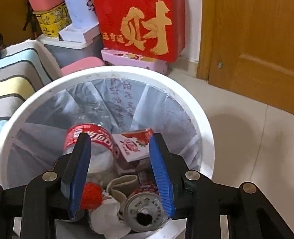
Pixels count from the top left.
Of the spot at (39, 164) and the white trash bin near (198, 121), nearest the camera position is the white trash bin near (198, 121).
The distance between the lens and the spot at (51, 85) is 239 mm.
The z-distance from the camera to the spot at (166, 154) is 98 mm.
